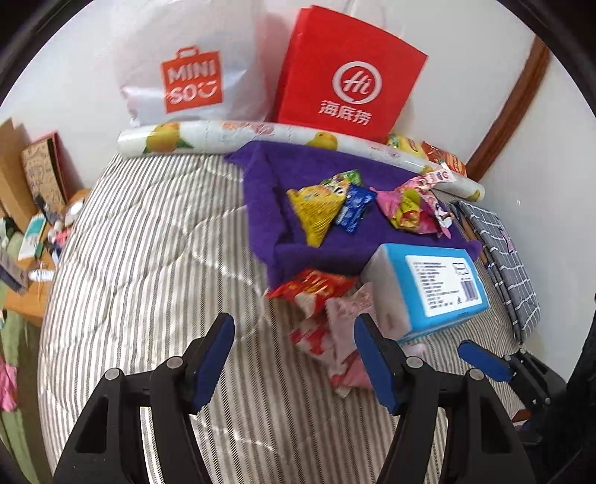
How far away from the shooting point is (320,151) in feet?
1.090

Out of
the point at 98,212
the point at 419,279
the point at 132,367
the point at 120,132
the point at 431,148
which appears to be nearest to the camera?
the point at 132,367

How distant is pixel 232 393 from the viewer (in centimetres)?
15.2

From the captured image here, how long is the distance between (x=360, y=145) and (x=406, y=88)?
0.509 ft

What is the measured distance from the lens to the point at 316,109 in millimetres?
333

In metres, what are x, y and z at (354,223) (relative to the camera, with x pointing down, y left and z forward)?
(-0.043, -0.074, 0.269)

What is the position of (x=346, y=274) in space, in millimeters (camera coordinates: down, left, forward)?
(17, -56, 239)

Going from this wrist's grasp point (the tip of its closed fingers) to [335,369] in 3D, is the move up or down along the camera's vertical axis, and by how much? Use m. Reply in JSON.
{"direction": "down", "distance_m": 0.055}

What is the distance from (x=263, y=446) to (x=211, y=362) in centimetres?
11.5

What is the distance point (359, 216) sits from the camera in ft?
0.870

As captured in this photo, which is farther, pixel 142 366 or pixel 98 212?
pixel 98 212

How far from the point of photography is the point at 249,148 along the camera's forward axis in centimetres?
29.5

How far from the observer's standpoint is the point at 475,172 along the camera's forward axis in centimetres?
57.2

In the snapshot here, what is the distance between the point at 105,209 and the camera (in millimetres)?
215

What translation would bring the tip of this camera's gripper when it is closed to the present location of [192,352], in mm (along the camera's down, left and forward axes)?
(3, 40, -50)

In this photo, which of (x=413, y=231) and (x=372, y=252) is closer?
(x=372, y=252)

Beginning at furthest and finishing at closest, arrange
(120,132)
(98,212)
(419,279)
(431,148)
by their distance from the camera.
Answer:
(431,148) → (120,132) → (98,212) → (419,279)

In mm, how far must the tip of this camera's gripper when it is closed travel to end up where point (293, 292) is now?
48

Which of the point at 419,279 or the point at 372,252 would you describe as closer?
the point at 419,279

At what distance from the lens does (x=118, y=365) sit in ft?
0.442

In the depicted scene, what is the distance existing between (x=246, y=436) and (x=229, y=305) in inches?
4.52

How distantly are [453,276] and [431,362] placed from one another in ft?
0.324

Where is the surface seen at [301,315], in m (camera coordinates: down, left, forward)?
(0.053, -0.008, 0.207)

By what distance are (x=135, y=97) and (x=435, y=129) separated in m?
0.706

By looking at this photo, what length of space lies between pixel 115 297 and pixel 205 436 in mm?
147

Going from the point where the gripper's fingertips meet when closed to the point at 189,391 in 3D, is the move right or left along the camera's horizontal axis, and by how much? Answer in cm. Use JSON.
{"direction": "left", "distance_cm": 3.5}

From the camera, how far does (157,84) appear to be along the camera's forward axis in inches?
8.42
